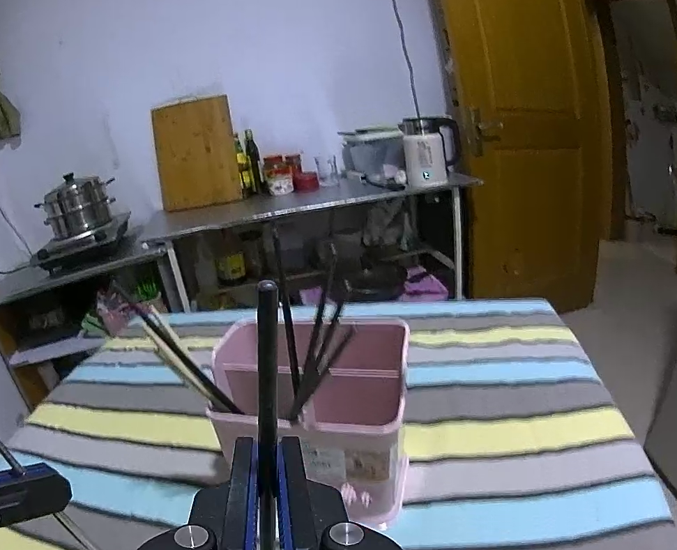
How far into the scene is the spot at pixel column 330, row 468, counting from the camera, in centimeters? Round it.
29 cm.
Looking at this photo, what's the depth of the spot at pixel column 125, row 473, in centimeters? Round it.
37 cm.
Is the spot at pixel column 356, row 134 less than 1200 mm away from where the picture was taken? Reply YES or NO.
NO.
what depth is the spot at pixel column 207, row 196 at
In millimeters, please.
1618 mm.
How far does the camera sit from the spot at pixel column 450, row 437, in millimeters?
387 mm.
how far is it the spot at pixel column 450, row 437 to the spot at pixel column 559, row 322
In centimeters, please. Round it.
31 cm.
